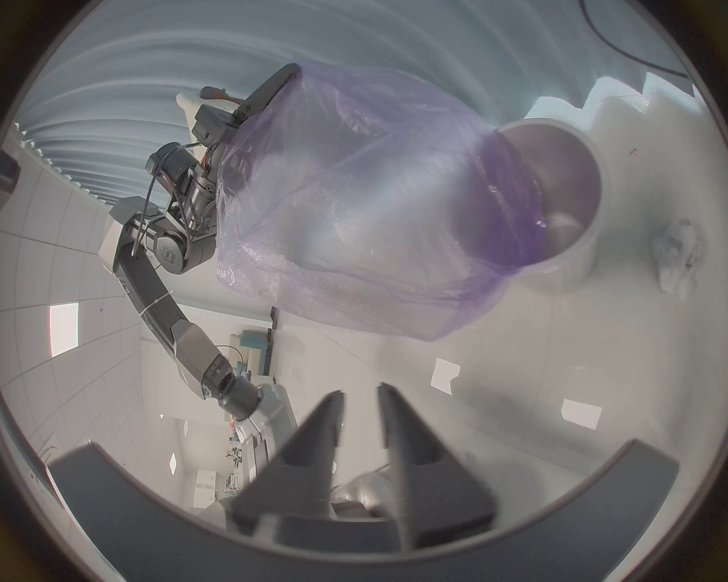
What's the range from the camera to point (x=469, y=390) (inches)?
I'd say 14.1 inches.
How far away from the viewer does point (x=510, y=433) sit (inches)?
10.3 inches or so.
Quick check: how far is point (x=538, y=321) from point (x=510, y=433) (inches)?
Best guess: 8.4 inches.
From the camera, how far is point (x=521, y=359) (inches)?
11.5 inches from the camera.
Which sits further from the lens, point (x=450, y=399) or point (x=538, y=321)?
Looks like point (x=450, y=399).
